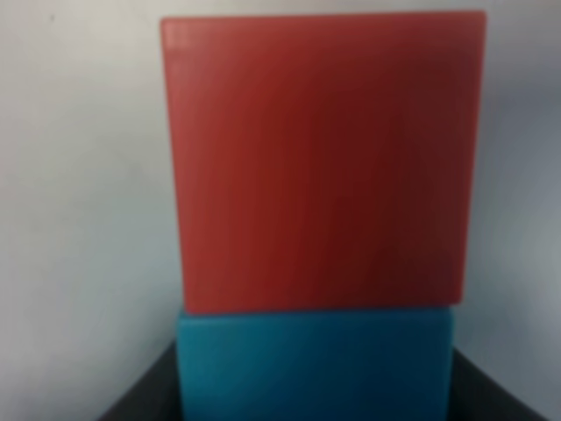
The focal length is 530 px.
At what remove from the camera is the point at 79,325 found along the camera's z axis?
0.12 metres

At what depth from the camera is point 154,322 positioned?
0.12m

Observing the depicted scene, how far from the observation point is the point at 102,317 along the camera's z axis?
0.12 m

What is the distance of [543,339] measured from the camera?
3.99 inches

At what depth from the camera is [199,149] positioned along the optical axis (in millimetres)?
77

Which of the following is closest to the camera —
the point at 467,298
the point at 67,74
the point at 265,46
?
the point at 265,46

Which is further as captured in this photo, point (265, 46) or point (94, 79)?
point (94, 79)

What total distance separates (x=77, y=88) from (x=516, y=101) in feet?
0.30

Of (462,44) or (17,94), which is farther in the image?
(17,94)

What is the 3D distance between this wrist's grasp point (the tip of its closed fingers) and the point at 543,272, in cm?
6.1

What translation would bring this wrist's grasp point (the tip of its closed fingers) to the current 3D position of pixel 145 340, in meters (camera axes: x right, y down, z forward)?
(-0.035, -0.002, 0.002)

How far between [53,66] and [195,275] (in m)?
0.05

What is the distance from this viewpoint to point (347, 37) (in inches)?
2.86

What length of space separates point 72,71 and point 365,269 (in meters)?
0.07

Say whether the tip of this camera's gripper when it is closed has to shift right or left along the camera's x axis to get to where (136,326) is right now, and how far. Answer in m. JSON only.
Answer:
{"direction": "left", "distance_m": 0.037}

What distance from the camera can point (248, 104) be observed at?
75mm

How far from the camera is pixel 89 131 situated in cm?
10.7

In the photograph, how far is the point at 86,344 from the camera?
106 mm

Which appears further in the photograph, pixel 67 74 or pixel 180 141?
pixel 67 74

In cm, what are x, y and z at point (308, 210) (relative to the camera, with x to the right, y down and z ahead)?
(0.5, 0.0, 8.0)

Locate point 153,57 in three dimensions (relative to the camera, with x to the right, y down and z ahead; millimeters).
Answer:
(-25, -31, 105)

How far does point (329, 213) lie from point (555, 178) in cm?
6.8

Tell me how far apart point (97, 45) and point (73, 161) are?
24 millimetres

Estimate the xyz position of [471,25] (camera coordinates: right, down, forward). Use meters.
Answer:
(0.026, -0.026, 0.073)

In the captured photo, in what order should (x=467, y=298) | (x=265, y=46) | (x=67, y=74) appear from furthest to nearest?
(x=467, y=298) → (x=67, y=74) → (x=265, y=46)

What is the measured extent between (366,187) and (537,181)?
0.199 ft
